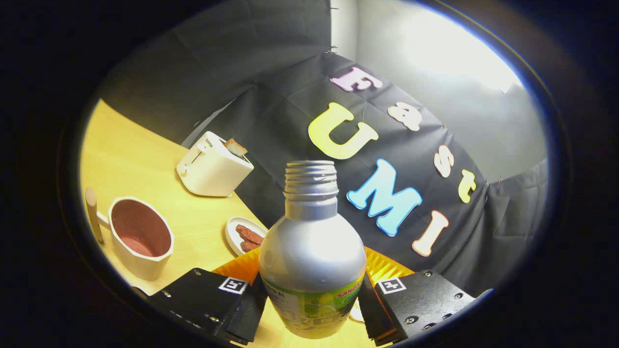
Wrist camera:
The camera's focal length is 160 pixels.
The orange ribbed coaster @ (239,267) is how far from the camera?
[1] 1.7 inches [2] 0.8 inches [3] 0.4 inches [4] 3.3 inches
4
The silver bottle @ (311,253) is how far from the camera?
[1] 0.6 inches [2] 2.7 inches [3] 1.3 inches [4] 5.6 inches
2
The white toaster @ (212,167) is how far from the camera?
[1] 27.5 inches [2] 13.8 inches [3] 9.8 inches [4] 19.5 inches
2
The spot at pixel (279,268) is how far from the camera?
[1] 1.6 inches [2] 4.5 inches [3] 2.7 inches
3
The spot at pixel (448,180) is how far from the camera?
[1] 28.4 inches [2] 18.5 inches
1
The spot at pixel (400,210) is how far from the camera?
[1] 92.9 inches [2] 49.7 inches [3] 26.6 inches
3
